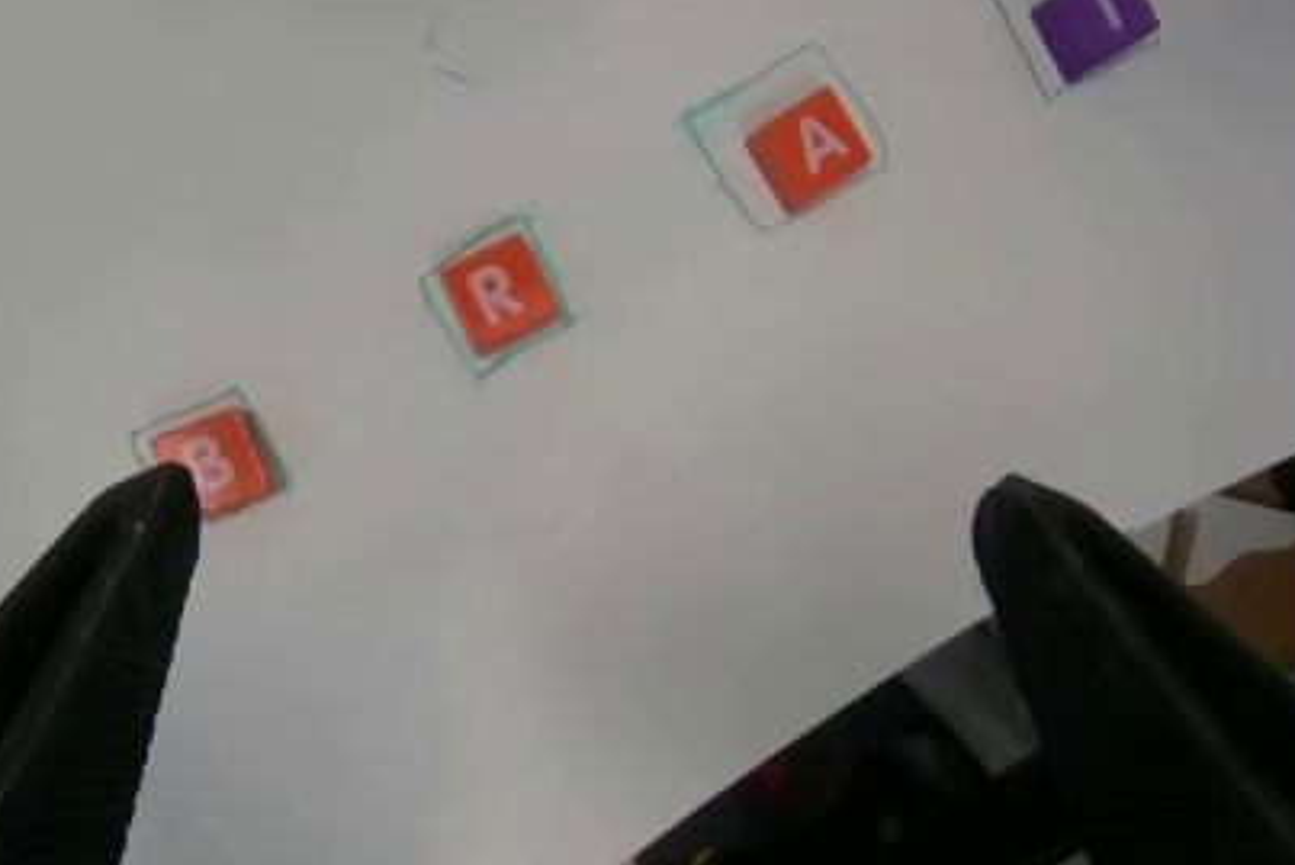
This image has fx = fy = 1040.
### Give me the range from the camera to the block at (808, 146). (Unit: cm) Leave out the unit.
34.6

### will need to grip the block at (808, 146), how wide is it
(Unit: cm) Leave out the unit.
3.3

